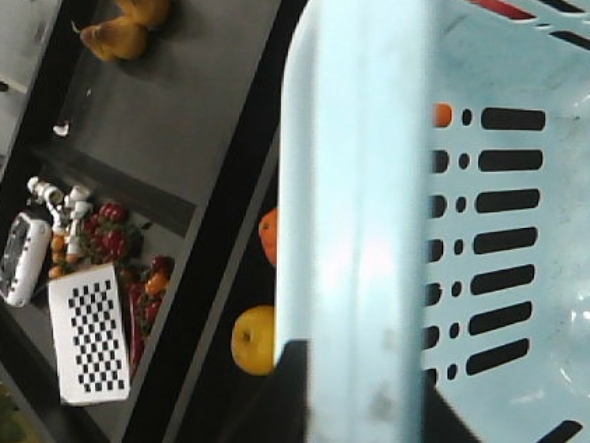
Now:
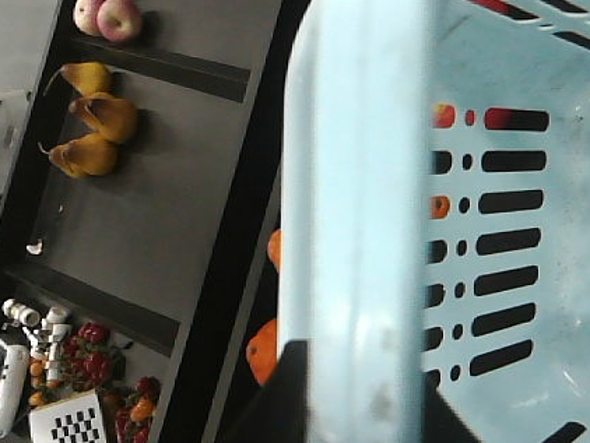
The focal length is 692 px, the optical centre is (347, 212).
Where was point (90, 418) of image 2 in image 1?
[106, 289]
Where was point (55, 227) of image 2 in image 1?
[82, 110]
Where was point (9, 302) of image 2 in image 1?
[34, 179]
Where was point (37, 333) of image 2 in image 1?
[59, 209]
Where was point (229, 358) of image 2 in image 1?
[241, 239]
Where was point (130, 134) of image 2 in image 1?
[161, 20]
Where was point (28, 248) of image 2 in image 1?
[55, 129]
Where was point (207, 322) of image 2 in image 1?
[224, 203]
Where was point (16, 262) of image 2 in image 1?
[42, 141]
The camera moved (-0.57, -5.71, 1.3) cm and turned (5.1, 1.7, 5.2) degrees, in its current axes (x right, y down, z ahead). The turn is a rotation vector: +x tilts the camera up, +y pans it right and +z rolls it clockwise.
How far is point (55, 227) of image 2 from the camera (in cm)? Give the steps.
Same point in image 1: (82, 110)
Lens distortion: small
Without the rotation = (82, 110) rotated by (-5.1, -1.7, -5.2) degrees = (55, 197)
Parallax in y = 197 − 227 = -30 px
Pixels from centre = 197 − 212 = -15 px
Depth = (focal length × move down − pixels from centre × move ahead) / parallax = (692 × (-5.71) − (-15) × 1.3) / (-30) = (-3951.32 − (-19.5)) / (-30) = -3931.82 / (-30) = 131.1 cm
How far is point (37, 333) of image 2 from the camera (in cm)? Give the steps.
Same point in image 1: (59, 209)
Lens distortion: small
Without the rotation = (59, 209) rotated by (-5.1, -1.7, -5.2) degrees = (37, 299)
Parallax in y = 299 − 333 = -34 px
Pixels from centre = 299 − 212 = 87 px
Depth = (focal length × move down − pixels from centre × move ahead) / parallax = (692 × (-5.71) − 87 × 1.3) / (-34) = (-3951.32 − 113.1) / (-34) = -4064.42 / (-34) = 119.5 cm
